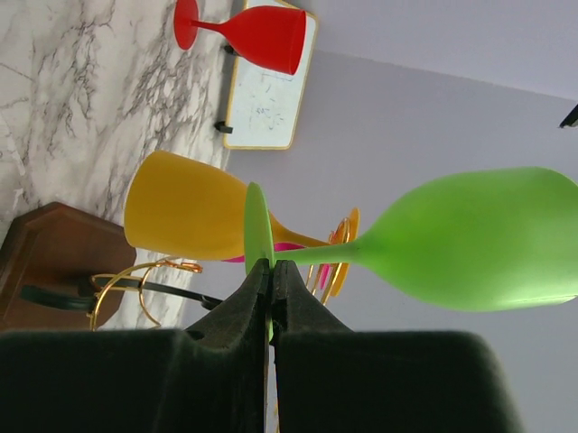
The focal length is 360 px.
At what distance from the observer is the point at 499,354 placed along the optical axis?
770 millimetres

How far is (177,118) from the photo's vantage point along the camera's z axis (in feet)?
1.809

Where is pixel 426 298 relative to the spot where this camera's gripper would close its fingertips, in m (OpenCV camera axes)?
(0.076, 0.022, 0.030)

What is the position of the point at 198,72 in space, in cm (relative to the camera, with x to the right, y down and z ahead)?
(-15.3, -24.0, 58.4)

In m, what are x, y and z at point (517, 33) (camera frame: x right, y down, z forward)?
(0.439, -0.358, 0.682)

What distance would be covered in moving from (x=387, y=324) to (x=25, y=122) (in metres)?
0.743

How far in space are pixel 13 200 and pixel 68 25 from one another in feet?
0.518

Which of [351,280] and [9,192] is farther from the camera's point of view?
[351,280]

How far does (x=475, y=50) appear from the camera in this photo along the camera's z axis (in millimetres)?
757

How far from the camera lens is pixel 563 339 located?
0.760 metres

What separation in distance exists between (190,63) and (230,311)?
1.795 feet

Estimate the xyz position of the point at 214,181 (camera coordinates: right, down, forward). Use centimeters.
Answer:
(-5.7, -2.7, 26.8)

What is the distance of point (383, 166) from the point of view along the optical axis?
0.860 m

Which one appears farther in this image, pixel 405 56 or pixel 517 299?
pixel 405 56

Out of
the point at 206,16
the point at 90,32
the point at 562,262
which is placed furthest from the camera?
the point at 206,16

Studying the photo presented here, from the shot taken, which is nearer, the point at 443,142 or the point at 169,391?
the point at 169,391

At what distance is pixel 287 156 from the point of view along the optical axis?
2.895 feet

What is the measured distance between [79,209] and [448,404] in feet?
1.399

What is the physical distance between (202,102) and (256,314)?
60.9 cm

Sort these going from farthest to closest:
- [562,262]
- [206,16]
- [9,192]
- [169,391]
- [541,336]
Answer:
[541,336]
[206,16]
[9,192]
[562,262]
[169,391]

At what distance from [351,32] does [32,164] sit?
721 millimetres

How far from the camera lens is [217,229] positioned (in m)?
0.262

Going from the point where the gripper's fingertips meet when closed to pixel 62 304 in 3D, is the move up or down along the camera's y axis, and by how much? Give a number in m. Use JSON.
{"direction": "down", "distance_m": 0.049}

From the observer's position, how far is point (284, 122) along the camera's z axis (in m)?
0.833

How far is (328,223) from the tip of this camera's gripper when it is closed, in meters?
0.711

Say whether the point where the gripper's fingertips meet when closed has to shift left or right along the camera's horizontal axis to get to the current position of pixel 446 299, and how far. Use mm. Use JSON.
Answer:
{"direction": "right", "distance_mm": 84}

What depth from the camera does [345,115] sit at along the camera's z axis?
88.3cm
